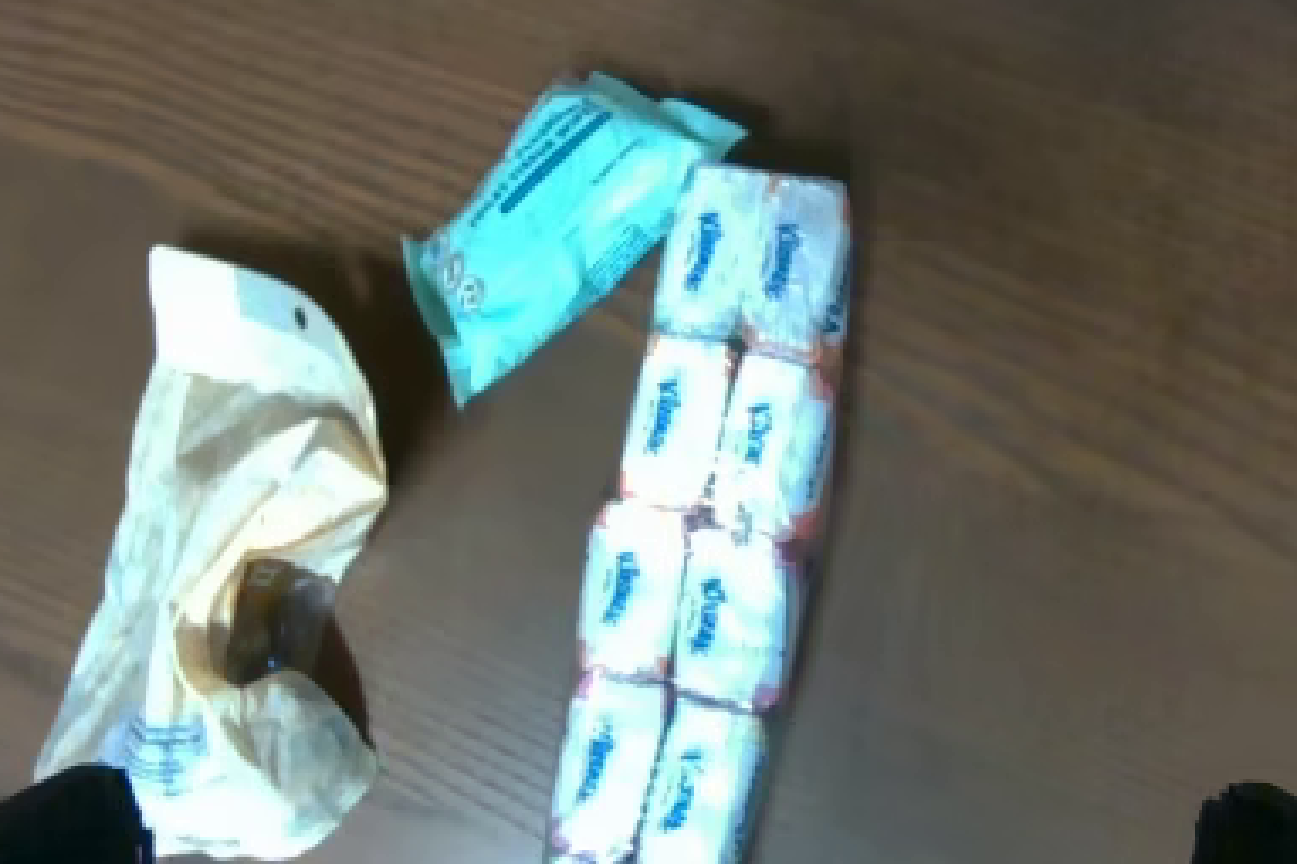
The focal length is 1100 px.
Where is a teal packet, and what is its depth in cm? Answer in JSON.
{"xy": [567, 218], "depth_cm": 37.1}
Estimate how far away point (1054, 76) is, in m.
0.40
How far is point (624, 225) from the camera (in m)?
0.38
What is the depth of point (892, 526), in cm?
39.5
